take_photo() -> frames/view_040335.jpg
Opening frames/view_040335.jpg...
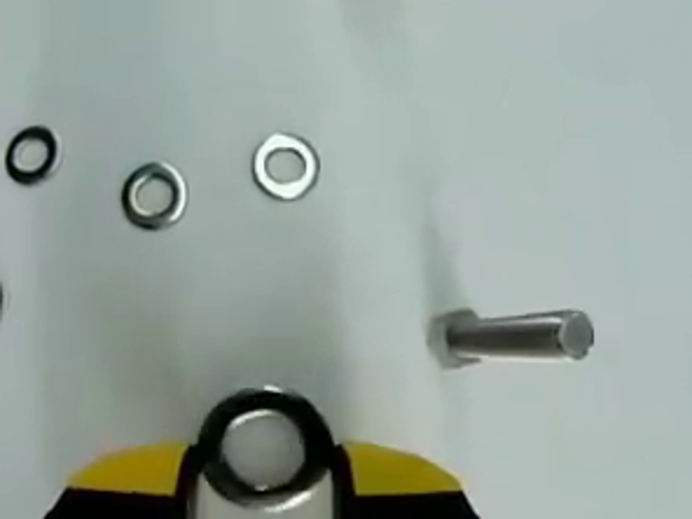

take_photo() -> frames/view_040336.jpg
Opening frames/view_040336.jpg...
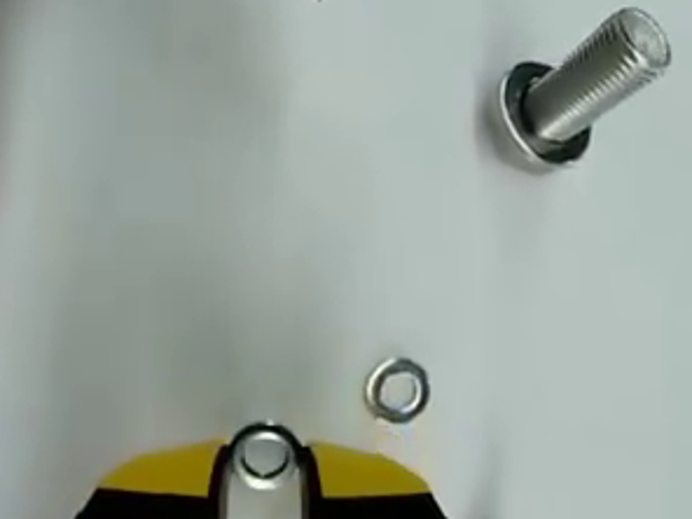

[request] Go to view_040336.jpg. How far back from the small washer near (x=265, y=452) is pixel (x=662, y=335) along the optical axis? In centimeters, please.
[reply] 3.4 cm
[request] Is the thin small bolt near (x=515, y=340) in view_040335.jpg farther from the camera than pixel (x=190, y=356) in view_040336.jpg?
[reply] No
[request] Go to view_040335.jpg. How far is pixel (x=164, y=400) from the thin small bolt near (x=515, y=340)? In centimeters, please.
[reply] 9.1 cm
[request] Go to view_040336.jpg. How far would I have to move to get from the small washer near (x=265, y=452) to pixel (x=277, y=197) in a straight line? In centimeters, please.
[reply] 7.1 cm
